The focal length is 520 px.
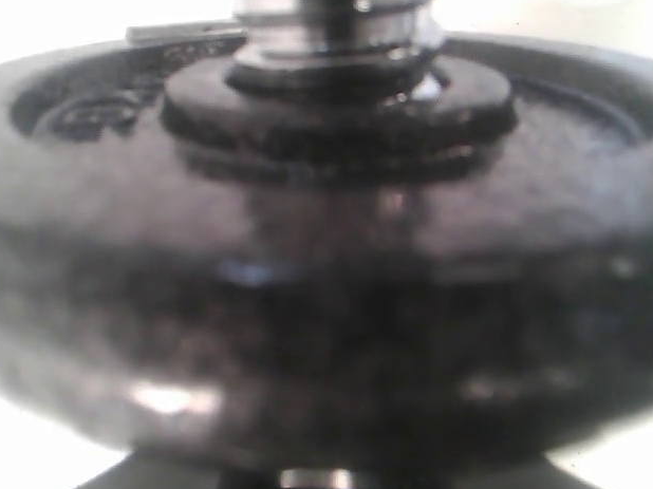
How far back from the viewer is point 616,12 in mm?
188

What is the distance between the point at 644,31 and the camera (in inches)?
7.38

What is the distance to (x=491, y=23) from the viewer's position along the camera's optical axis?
0.622 ft

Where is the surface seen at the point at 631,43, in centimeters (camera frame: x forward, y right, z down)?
(18.8, 11.0, -7.3)

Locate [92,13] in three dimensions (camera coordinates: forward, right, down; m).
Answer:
(0.180, -0.082, -0.081)

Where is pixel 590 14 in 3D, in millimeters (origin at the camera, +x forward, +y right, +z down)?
(188, 95, -83)

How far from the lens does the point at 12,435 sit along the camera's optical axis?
217mm

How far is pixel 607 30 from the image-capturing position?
0.188 m

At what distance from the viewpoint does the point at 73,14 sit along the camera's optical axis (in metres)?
0.181

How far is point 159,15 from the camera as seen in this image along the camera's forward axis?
177mm

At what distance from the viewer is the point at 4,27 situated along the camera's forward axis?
0.186 m

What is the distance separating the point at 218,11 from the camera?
177 millimetres
